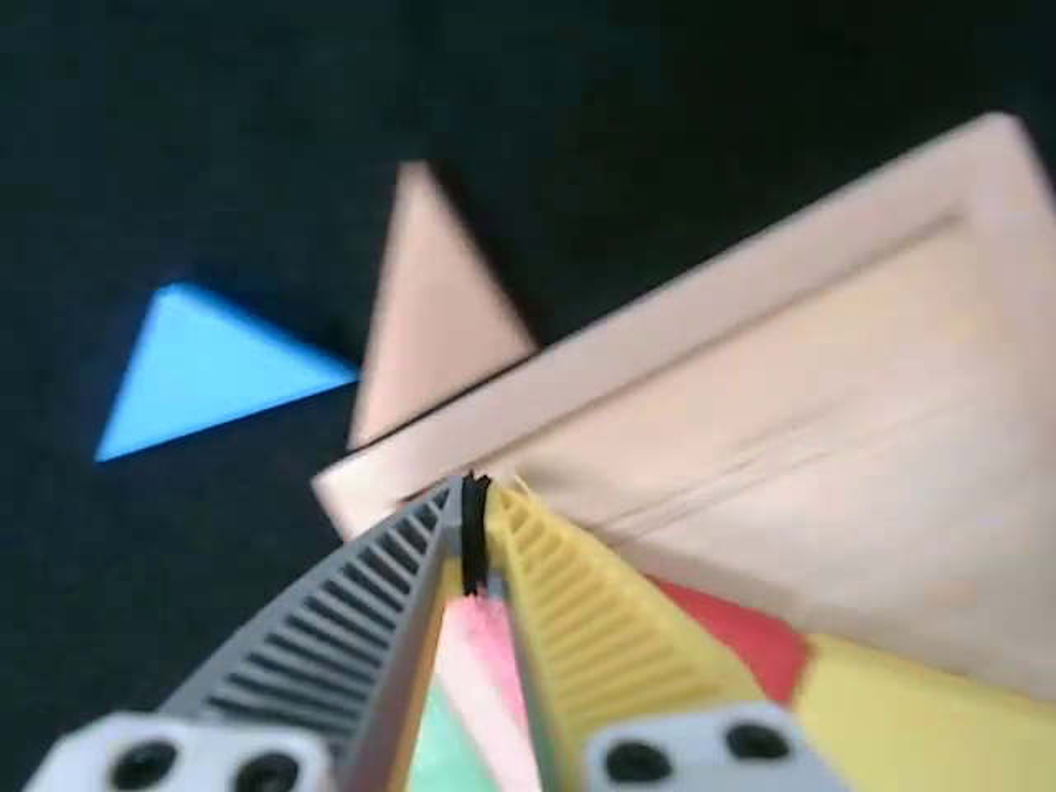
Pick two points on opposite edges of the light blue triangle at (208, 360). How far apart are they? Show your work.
Actual span: about 2.2 cm
Endpoints: (184, 284), (227, 421)
Span in pixels = sqrt((227 - 184)^2 + (421 - 284)^2) = 144 px
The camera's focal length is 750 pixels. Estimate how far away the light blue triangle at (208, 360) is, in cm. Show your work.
Depth = focal length * actual span / span in pixels = 750 * 2.2 / 144 = 11.5 cm
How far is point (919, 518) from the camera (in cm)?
11.8
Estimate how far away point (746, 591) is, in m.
0.123
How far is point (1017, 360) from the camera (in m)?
0.112
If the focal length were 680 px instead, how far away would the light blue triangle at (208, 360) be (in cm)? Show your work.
Depth = focal length * actual span / span in pixels = 680 * 2.2 / 144 = 10.4 cm
